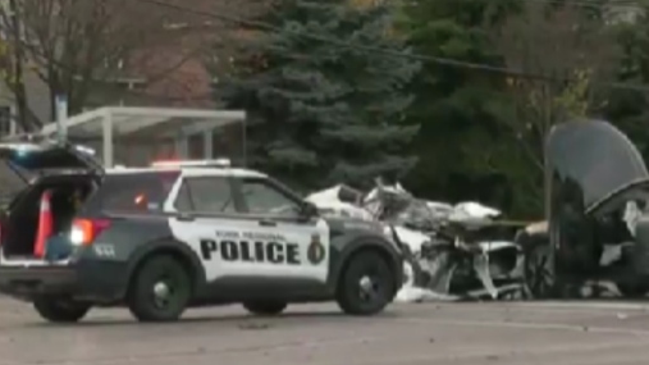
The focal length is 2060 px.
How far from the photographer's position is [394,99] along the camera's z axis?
44542 millimetres

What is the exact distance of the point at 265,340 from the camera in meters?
19.2

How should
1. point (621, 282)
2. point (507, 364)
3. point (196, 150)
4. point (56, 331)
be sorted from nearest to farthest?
point (507, 364) < point (56, 331) < point (621, 282) < point (196, 150)

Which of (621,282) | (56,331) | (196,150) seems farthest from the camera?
(196,150)

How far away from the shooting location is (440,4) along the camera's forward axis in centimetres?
4778

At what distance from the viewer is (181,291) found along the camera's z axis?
21065 millimetres

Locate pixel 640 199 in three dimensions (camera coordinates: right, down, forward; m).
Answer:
(3.91, 0.20, 25.38)

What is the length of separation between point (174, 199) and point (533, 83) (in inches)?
1019

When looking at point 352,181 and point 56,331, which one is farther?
point 352,181

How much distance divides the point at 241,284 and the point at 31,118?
27.4m

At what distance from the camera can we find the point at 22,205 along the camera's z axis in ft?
69.5

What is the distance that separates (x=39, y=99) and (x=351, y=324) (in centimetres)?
3352

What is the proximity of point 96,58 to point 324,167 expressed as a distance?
232 inches

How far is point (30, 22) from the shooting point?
146 feet

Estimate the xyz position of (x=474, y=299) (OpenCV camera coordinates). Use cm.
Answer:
(189, 147, 2595)

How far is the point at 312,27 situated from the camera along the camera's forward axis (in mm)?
42844

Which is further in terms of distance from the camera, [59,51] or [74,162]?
[59,51]

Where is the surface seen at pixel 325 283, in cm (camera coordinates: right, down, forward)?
(1, 108, 2198)

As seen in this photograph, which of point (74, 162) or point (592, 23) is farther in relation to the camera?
point (592, 23)

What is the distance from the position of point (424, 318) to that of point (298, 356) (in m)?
4.74

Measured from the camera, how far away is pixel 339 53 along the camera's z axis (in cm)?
4330

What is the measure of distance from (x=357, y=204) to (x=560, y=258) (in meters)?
4.73

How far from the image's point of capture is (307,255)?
21784 millimetres
